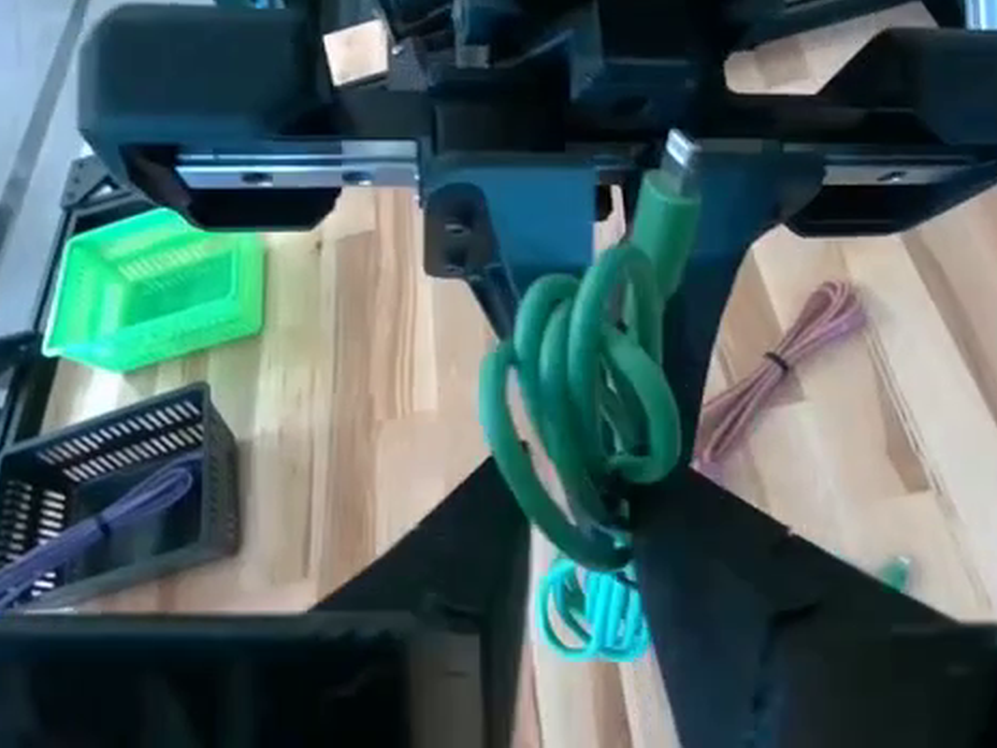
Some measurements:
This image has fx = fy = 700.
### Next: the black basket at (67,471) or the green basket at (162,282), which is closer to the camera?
the black basket

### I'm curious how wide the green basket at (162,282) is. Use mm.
about 159 millimetres

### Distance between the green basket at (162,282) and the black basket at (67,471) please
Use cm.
about 17.2 centimetres

